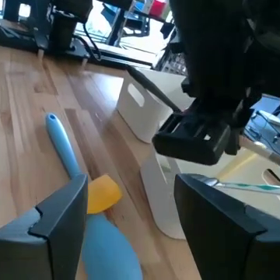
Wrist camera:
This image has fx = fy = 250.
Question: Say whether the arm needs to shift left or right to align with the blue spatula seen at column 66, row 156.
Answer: Left.

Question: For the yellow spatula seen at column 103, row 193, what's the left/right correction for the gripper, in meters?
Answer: Left: 0.021 m.

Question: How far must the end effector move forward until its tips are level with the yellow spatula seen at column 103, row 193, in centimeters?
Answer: Approximately 15.4 cm.

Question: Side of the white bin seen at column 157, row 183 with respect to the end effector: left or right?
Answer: Right.

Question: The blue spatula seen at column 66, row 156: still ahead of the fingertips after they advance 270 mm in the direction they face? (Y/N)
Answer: N.

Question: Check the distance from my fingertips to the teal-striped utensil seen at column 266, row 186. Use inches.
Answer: Approximately 11.4 in.

